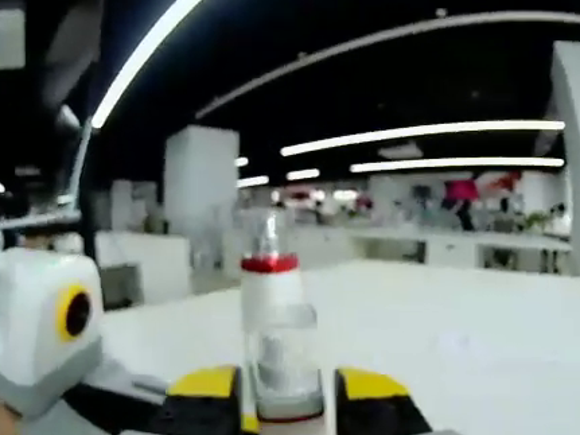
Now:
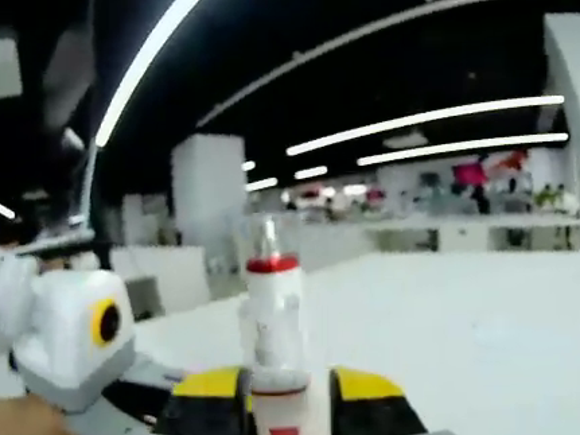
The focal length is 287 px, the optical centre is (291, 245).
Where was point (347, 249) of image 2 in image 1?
[334, 254]
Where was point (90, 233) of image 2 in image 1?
[77, 214]
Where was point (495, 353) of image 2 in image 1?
[489, 371]
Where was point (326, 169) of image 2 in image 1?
[318, 172]
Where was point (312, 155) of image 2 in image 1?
[306, 157]
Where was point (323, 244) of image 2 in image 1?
[311, 246]
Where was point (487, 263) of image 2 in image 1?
[478, 279]
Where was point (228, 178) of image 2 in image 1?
[219, 172]
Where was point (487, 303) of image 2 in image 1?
[479, 320]
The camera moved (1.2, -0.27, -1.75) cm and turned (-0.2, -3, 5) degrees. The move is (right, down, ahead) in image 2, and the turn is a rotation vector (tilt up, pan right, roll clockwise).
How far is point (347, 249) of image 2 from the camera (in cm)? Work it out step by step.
Same point in image 1: (334, 254)
Lens distortion: small
Corrected for the turn = (334, 254) rotated by (0.2, 3, -5) degrees = (350, 249)
Parallax in x = 350 - 347 = 3 px, too small to triangulate
Depth by eye ≈ 270.0 cm
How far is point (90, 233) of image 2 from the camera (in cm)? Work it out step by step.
Same point in image 1: (77, 214)
Lens distortion: too large to triangulate
Depth by eye ≈ 59.2 cm
